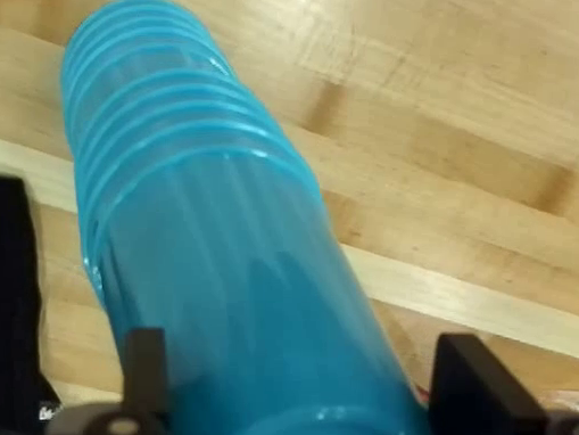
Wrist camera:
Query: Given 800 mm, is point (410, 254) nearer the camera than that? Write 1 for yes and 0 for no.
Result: 1
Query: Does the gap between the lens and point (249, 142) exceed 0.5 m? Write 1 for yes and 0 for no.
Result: 0
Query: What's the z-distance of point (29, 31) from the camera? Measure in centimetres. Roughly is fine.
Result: 37 cm
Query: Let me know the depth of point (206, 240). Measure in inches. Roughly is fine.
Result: 7 in
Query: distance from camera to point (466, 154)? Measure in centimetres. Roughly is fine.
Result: 45 cm
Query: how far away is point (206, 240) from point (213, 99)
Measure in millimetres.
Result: 68 mm
